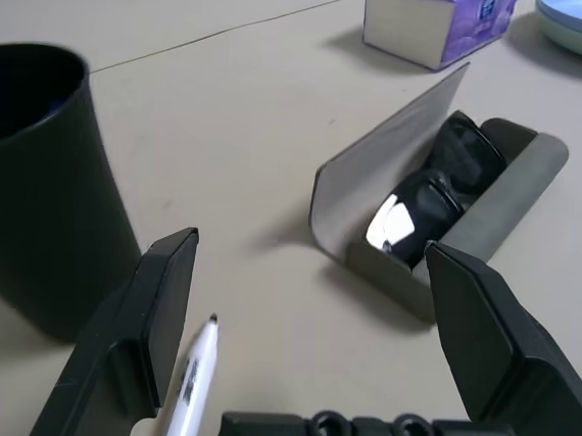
Who's closer to the camera, the white marker @ (183, 402) or the spot at pixel (450, 196)?
Answer:
the white marker @ (183, 402)
Tell me if the spot at pixel (272, 194) is nearer to the camera than 200 mm.
Answer:
no
What's the distance from my viewpoint to the spot at pixel (129, 161)?
Answer:
about 305 mm
I need to know which is nearer the camera, the spot at pixel (185, 376) or the spot at pixel (505, 393).
Answer:
the spot at pixel (505, 393)
How far does the spot at pixel (369, 54) lie from the point of view of this shot?
Answer:
about 421 mm
Judging from the image, how far is the white marker @ (183, 402) from the spot at pixel (450, 196)?
Answer:
about 177 mm
Estimate the distance from the camera to the spot at pixel (519, 148).
Answer:
about 268 mm
what is distance between the spot at pixel (369, 54) and the spot at pixel (519, 148)
Answer:
about 208 mm
